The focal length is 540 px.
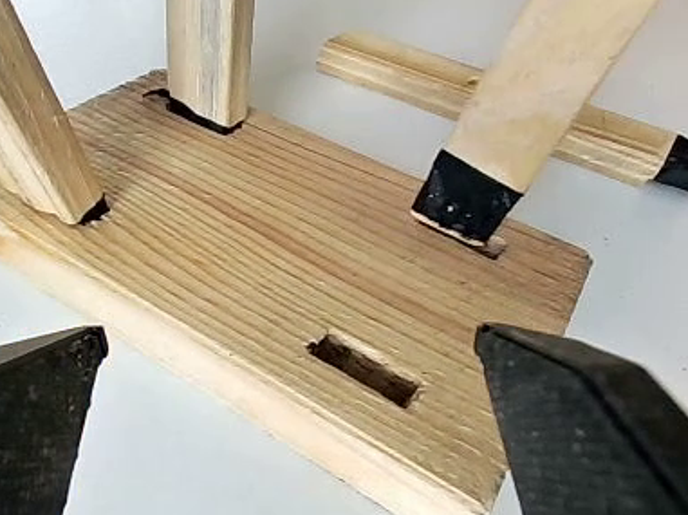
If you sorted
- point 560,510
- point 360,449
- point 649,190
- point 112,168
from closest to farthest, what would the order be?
point 560,510
point 360,449
point 112,168
point 649,190

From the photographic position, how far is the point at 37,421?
0.232 ft

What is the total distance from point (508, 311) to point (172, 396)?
0.126 metres

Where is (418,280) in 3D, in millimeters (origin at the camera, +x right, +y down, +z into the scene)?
(28, 9, 214)

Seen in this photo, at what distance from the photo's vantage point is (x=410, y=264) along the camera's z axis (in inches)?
8.69

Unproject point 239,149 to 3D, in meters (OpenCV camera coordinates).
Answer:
(-0.050, -0.051, 0.260)

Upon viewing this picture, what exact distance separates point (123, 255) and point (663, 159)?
0.292 m

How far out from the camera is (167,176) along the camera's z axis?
0.769 ft

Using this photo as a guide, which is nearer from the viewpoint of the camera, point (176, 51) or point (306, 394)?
point (306, 394)

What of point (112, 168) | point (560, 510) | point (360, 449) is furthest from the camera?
point (112, 168)

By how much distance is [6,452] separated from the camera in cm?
6.2

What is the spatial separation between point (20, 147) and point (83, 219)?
37 mm

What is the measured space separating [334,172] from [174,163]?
0.074 m

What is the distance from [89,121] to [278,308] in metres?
0.142

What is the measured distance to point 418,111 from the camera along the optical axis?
14.22 inches

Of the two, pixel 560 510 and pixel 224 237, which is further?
pixel 224 237

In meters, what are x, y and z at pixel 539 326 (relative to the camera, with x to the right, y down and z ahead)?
(0.070, 0.025, 0.208)

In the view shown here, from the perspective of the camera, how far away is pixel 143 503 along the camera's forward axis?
15.4 cm

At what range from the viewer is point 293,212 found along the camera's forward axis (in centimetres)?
23.2

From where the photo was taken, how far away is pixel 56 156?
0.179 meters

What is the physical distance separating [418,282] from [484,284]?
27 mm

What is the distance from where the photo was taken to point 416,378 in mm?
176
